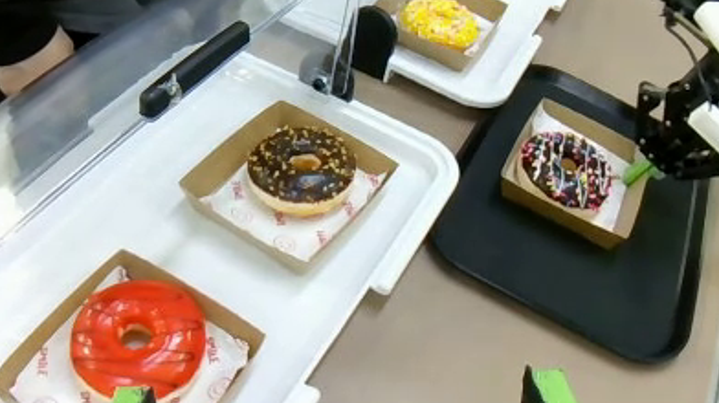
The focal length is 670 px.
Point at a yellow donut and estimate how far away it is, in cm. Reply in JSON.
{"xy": [441, 21], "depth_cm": 73.3}
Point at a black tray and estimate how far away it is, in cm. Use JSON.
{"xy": [630, 299], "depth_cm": 54.2}
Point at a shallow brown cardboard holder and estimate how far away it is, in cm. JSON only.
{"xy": [221, 163], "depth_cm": 55.9}
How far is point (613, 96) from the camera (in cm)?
71.8
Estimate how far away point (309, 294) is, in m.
0.504
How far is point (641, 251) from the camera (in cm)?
58.2
